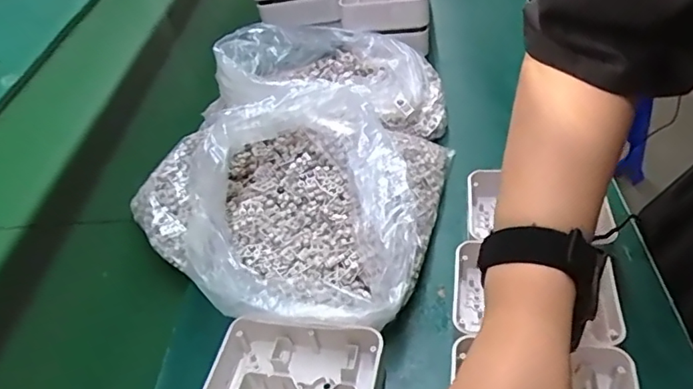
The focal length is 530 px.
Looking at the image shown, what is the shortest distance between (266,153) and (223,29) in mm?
666

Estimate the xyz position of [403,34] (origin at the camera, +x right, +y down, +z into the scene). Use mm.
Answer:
(80, -224, 750)

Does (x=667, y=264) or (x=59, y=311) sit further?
(x=59, y=311)

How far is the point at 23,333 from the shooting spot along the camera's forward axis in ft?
1.721

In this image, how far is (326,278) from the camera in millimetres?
478

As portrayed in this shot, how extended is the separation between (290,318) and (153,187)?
0.770ft

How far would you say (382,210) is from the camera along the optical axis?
47.0cm

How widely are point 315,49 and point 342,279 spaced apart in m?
0.417

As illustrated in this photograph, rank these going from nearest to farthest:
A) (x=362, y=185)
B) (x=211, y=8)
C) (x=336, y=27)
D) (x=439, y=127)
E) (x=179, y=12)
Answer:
(x=362, y=185) → (x=439, y=127) → (x=336, y=27) → (x=179, y=12) → (x=211, y=8)

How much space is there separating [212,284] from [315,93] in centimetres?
22.5

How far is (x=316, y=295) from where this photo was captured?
0.466 metres

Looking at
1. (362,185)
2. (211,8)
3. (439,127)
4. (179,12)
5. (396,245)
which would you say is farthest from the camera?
(211,8)

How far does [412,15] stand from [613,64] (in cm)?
55.0

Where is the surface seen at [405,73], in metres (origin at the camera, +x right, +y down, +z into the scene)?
(0.071, -0.145, 0.641)

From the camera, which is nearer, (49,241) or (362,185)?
(362,185)

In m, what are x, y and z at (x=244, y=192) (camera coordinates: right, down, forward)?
(-0.110, -0.002, 0.574)

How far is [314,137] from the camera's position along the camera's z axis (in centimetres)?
57.6

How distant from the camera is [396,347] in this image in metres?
0.455

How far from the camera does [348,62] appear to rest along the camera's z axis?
747mm

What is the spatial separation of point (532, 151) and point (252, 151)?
0.343 meters

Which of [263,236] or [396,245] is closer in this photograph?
[396,245]

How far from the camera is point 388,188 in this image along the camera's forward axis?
482 mm

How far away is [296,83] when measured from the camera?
60.4cm
